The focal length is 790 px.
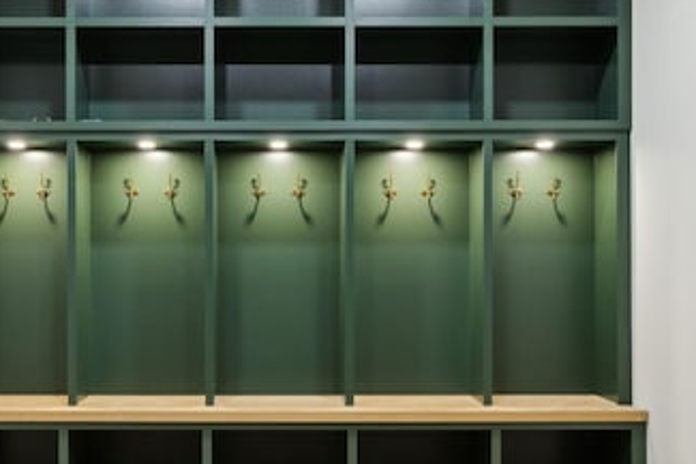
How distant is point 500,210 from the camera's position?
3969 mm

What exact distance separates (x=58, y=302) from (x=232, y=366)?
91 cm

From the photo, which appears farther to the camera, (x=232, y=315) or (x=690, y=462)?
(x=232, y=315)

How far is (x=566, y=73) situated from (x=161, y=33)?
1965 millimetres

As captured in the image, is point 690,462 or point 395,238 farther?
point 395,238

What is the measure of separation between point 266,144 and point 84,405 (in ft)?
4.82

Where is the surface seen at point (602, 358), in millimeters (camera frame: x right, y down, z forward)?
(1200, 606, 3856)

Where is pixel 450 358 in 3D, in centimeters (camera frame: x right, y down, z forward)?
(50, 62, 390)

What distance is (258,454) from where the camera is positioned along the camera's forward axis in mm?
3799

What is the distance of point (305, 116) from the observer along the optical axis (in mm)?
3896

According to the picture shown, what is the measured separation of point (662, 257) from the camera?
11.3 ft

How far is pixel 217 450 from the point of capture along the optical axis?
12.4 feet

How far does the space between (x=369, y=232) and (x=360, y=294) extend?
0.31 metres

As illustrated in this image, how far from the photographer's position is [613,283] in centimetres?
376

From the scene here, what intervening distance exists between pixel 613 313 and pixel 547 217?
1.85 ft

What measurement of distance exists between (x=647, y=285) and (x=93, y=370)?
8.50 feet

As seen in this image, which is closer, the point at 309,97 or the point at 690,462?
the point at 690,462

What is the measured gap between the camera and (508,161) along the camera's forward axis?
3981 millimetres

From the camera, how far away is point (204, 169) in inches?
146

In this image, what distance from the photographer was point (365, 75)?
3955 mm

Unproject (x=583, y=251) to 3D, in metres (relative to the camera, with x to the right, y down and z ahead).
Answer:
(1.15, 0.10, 4.01)
